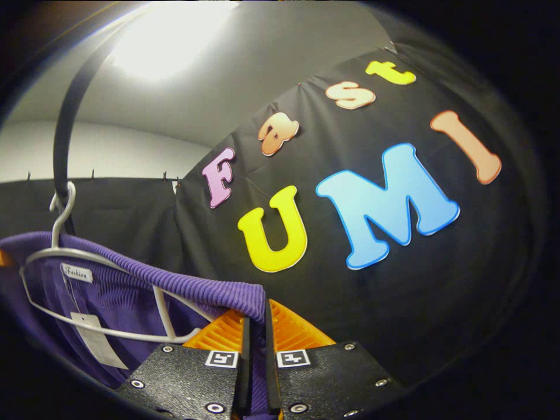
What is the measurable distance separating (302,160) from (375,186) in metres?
0.299

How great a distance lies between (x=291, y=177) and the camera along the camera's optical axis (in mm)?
693

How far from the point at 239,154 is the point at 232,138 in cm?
17.3

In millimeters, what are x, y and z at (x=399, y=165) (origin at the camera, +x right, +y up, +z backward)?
(355, 146, -456)

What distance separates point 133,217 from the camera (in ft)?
3.019

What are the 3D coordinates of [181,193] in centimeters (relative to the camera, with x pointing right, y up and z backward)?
(-68.3, 13.7, -117.5)

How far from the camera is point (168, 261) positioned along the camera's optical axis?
98.1cm

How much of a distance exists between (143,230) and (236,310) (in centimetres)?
118.1

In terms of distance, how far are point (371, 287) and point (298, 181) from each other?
1.552 feet

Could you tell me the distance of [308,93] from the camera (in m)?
0.730

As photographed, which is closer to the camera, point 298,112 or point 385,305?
point 385,305

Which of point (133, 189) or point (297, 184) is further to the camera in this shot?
point (133, 189)

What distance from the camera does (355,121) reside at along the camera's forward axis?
0.564 m

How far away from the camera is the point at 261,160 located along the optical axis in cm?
81.1

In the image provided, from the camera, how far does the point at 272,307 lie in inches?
4.66

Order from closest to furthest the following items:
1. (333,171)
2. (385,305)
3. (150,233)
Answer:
(385,305) → (333,171) → (150,233)

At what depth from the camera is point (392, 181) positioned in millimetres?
466
